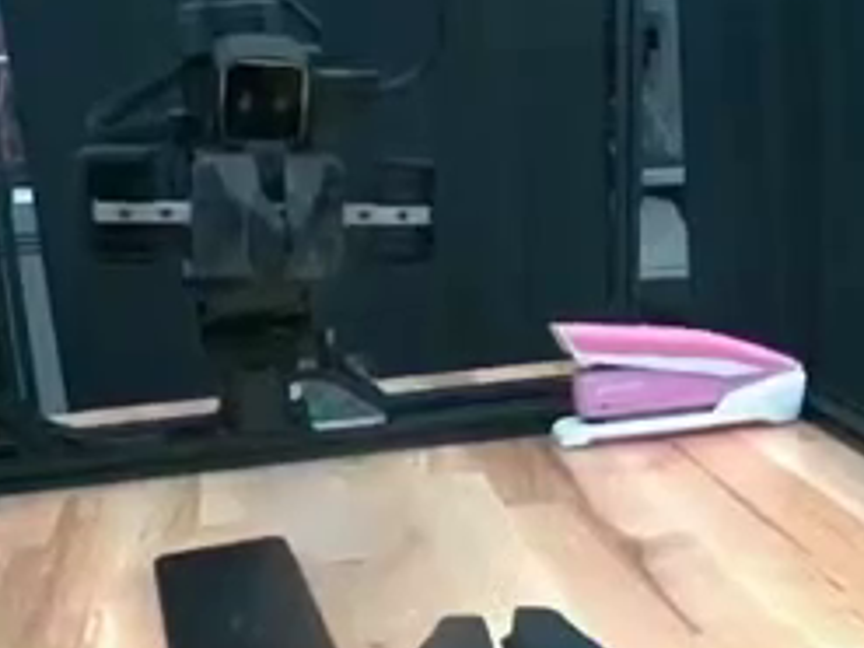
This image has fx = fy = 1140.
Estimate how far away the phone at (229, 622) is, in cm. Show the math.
True span ≈ 7.0 cm
Endpoints: (166, 635), (313, 606)
Span in the image = √((313 − 166)² + (635 − 606)²) = 150 px
Distance from the camera = focal length × true span ÷ span in the image = 1140 × 7.0 ÷ 150 = 53.2 cm
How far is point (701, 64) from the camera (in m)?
1.26
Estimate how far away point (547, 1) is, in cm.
127.5
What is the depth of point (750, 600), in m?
0.53
